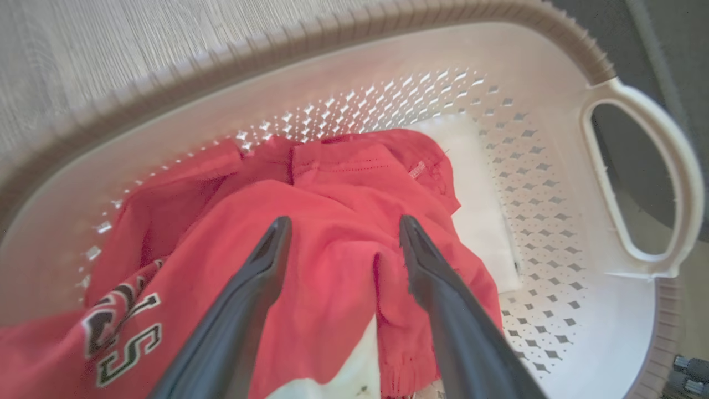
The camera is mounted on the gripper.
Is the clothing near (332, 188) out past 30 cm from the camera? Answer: no
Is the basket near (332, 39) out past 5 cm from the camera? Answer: yes
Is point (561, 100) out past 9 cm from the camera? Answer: yes
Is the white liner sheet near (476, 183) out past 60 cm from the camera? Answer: no
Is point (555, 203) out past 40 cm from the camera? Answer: no
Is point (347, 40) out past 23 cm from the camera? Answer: no
